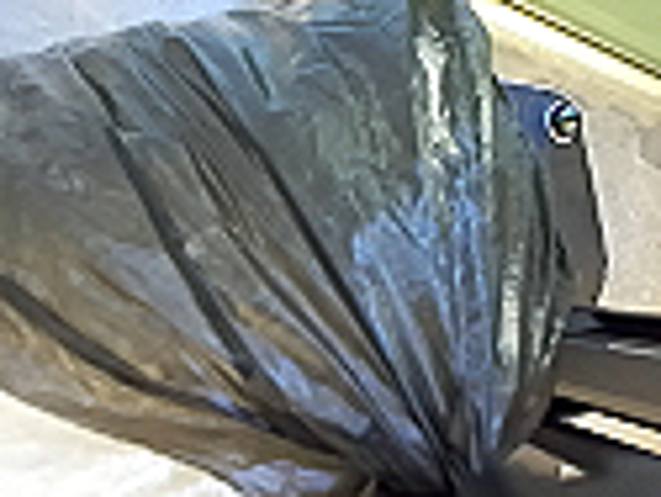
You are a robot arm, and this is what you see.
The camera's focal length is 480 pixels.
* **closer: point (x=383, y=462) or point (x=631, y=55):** Point (x=383, y=462)
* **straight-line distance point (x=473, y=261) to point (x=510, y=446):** 5.0 cm
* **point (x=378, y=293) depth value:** 12.7 cm
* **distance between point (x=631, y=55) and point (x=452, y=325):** 132.3 cm
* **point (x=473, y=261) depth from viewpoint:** 13.1 cm
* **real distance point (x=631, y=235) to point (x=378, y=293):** 129.2 cm
